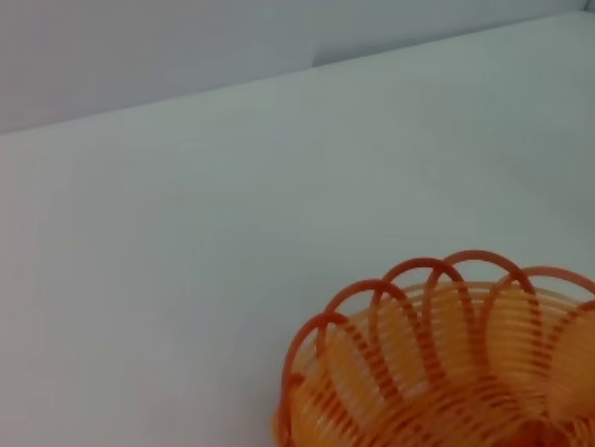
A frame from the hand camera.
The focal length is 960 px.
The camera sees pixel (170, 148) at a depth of 476 millimeters.
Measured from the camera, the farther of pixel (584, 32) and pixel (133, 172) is pixel (584, 32).
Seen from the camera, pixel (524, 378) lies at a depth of 363 millimeters.
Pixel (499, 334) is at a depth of 358 millimeters.
